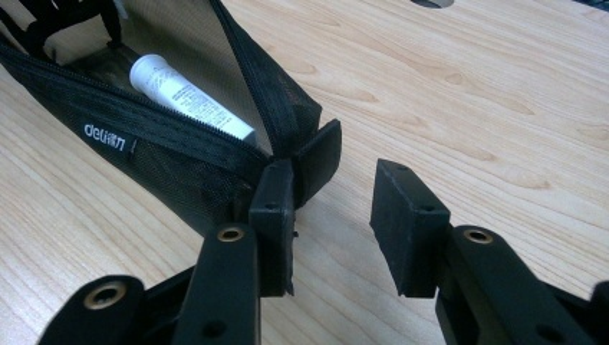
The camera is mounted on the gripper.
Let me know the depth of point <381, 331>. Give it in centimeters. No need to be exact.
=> 14 cm.
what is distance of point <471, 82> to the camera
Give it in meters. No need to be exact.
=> 0.23 m.
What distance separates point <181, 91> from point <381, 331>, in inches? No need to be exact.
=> 6 in.
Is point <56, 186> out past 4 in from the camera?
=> Yes.
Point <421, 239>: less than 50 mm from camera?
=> No.
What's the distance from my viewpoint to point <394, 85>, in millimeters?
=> 228 mm.
